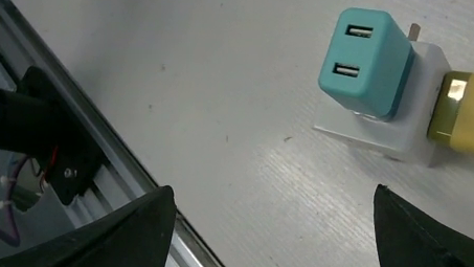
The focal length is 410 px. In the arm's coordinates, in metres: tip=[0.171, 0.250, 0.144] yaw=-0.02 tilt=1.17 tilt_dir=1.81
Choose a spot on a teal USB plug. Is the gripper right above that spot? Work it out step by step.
Teal USB plug: at (365, 69)
Spot straight below the gripper: (392, 214)
Gap right in the image ~ 0.026 m, ignoring height (the point only appears left of the landing spot because of the viewpoint)
Gap up in the image ~ 0.056 m
Image right, in the arm's axes = (cos(yaw), sin(yaw)) = (cos(-0.02), sin(-0.02)) = (1.000, -0.020)
Image up, in the arm's axes = (-sin(yaw), cos(yaw)) = (0.020, 1.000)
Move = gap right * image right + gap up * image up = 0.026 * (1.000, -0.020) + 0.056 * (0.020, 1.000) = (0.027, 0.055) m
New position = tip + move = (0.171, 0.250) + (0.027, 0.055) = (0.198, 0.305) m
Distance to move = sqrt(0.027**2 + 0.055**2) = 0.061 m
Lined up (within 0.02 m)? 0.061 >= 0.02, so no
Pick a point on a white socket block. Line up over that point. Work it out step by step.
White socket block: at (400, 137)
Spot straight below the gripper: (392, 214)
Gap right in the image ~ 0.025 m
Gap up in the image ~ 0.036 m
Image right, in the arm's axes = (cos(yaw), sin(yaw)) = (cos(-0.02), sin(-0.02)) = (1.000, -0.020)
Image up, in the arm's axes = (-sin(yaw), cos(yaw)) = (0.020, 1.000)
Move = gap right * image right + gap up * image up = 0.025 * (1.000, -0.020) + 0.036 * (0.020, 1.000) = (0.026, 0.035) m
New position = tip + move = (0.171, 0.250) + (0.026, 0.035) = (0.197, 0.285) m
Distance to move = sqrt(0.026**2 + 0.035**2) = 0.044 m
Lined up already (within 0.02 m)? 0.044 >= 0.02, so no
